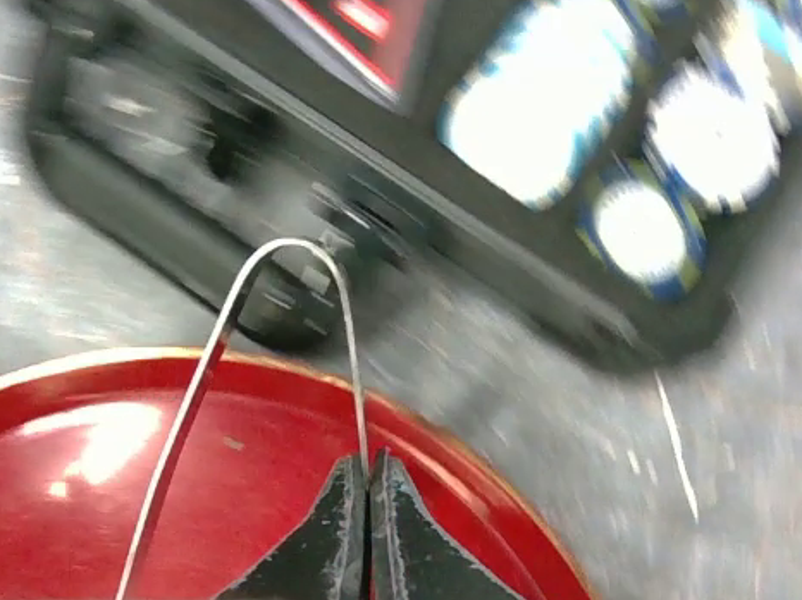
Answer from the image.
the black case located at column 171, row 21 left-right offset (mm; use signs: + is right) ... -62
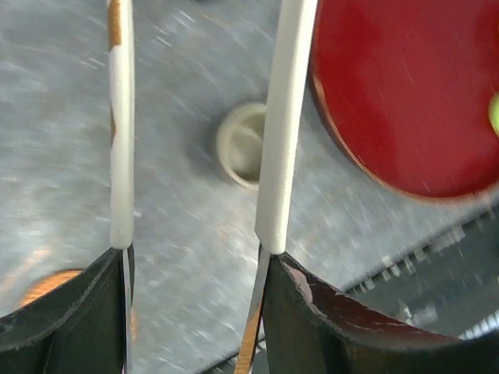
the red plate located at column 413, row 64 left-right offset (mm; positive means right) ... 223
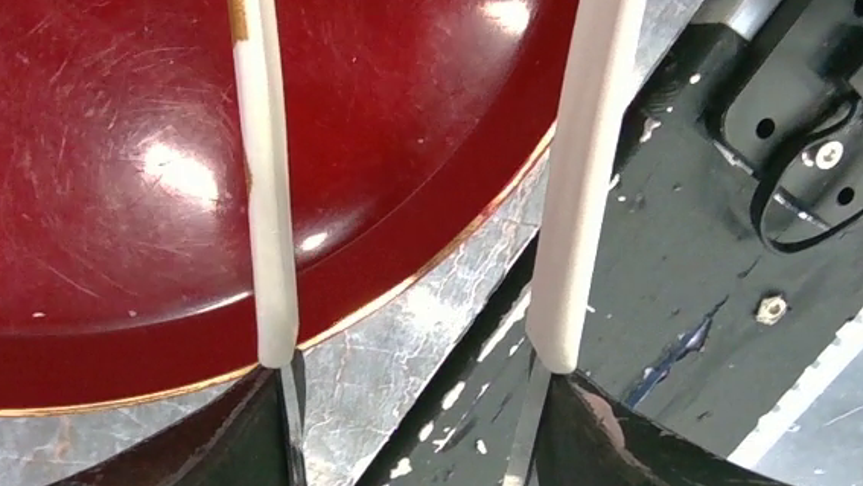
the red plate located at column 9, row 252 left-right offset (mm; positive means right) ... -107
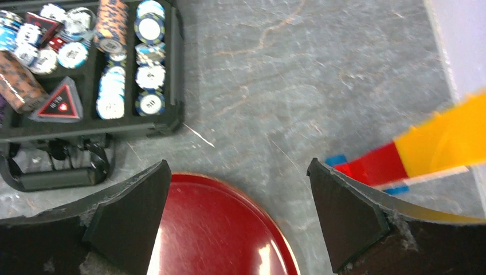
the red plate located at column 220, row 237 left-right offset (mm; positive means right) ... -25
